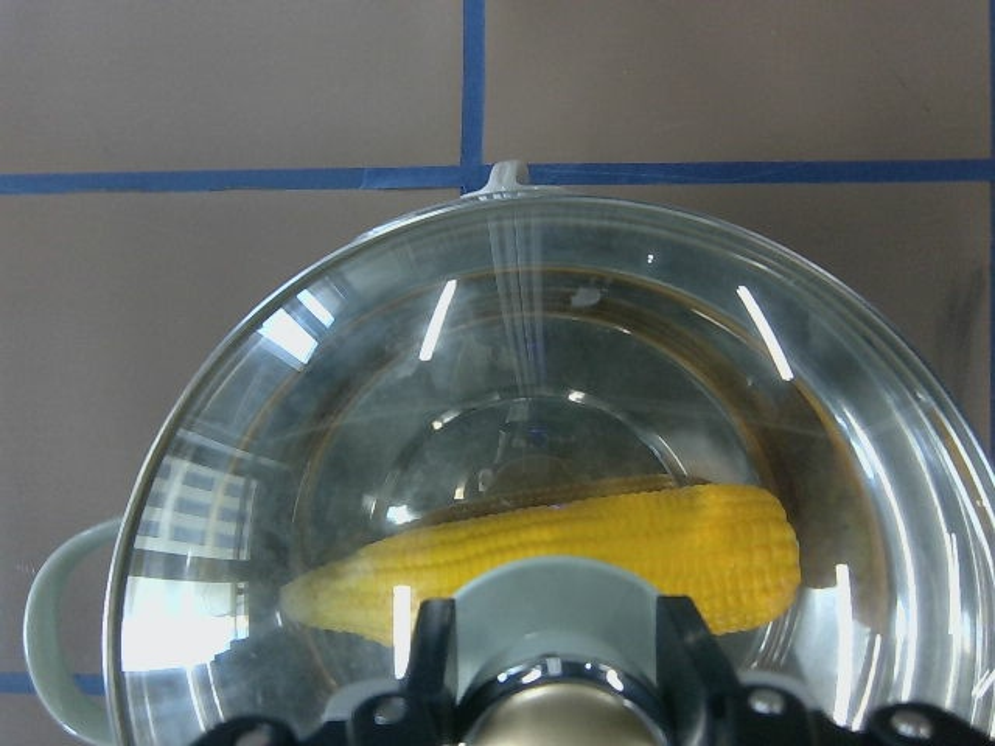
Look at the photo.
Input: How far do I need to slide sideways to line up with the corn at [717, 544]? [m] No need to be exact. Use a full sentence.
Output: To be in line with the corn at [717, 544], the fingertips should slide 0.06 metres to the right.
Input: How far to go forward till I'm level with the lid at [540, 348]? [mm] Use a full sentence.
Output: Moving straight along its axis, the tool tip reaches the level of the lid at [540, 348] after 116 millimetres.
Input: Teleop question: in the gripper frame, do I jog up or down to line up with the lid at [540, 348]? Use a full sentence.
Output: For pointing at the lid at [540, 348], the required vertical shift in the gripper's own frame is up.
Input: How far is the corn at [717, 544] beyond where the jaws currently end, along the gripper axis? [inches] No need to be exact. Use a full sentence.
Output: In the gripper's forward direction, the gap from the tips to the corn at [717, 544] measures 3 inches.
